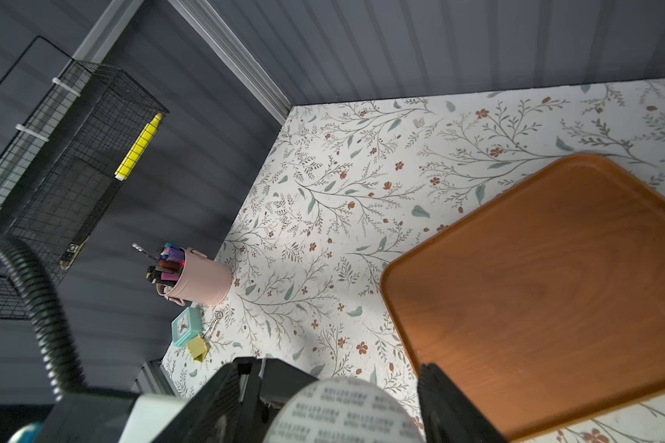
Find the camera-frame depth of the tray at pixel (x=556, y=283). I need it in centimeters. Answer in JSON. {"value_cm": 28.9}
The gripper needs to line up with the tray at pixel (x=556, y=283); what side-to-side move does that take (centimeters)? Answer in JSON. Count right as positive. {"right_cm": 24.5}
